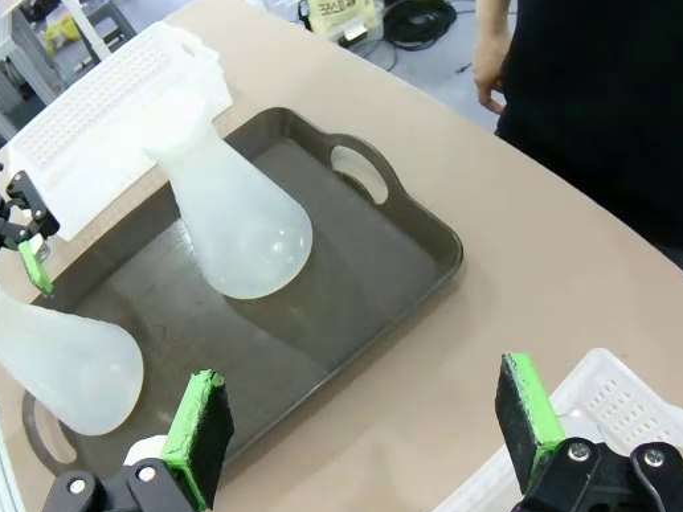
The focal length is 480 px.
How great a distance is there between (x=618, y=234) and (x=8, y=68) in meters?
3.038

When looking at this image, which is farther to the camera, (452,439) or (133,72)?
(133,72)

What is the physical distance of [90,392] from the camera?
1.075 feet

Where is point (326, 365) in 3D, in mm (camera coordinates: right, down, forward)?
(-12, 84, 362)

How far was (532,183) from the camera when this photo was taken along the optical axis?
0.405 m

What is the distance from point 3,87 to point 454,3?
2506 mm

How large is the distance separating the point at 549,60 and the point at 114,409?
0.497 m

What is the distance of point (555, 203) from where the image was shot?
0.388 metres

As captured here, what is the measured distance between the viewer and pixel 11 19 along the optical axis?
5.876 ft

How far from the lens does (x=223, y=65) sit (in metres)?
0.628

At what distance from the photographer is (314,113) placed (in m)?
0.521

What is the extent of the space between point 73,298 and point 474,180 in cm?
42.6

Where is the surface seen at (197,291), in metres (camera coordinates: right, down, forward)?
(-0.133, 0.033, 0.429)

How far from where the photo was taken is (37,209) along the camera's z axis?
0.307 meters

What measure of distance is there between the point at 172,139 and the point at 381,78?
1.049 ft

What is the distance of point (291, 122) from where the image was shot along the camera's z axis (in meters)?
0.489

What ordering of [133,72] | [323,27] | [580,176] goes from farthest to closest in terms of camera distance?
[323,27]
[133,72]
[580,176]

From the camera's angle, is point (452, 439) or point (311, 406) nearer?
point (452, 439)

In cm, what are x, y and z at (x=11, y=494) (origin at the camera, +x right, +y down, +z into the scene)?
(-48.5, 34.2, 51.8)

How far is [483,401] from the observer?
1.050ft

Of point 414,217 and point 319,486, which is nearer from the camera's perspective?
point 319,486

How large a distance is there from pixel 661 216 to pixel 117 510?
496 millimetres

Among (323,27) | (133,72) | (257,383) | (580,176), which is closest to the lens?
(257,383)
